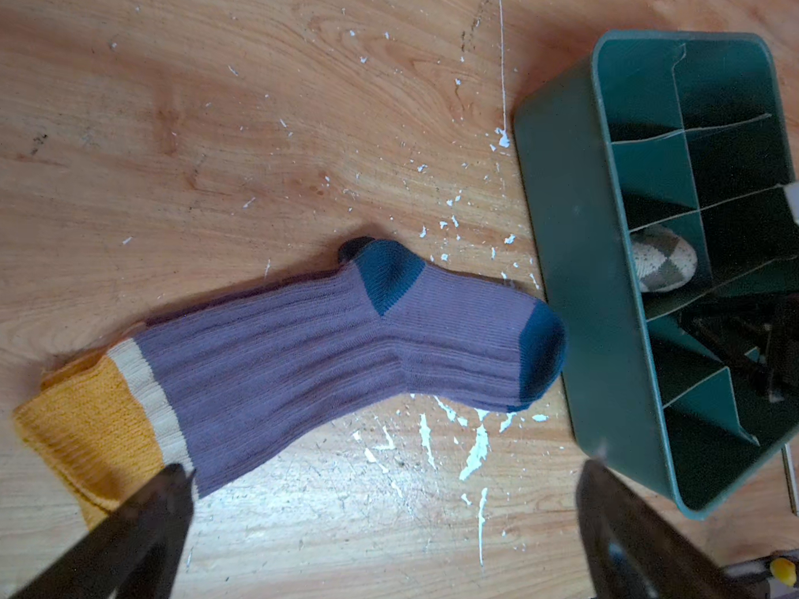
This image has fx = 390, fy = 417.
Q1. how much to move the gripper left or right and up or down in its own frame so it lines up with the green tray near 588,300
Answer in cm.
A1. right 15.6, down 6.1

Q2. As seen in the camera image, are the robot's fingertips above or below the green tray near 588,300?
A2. below

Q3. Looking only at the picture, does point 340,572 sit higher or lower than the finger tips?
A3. lower

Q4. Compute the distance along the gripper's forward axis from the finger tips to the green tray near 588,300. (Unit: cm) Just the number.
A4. 17.7

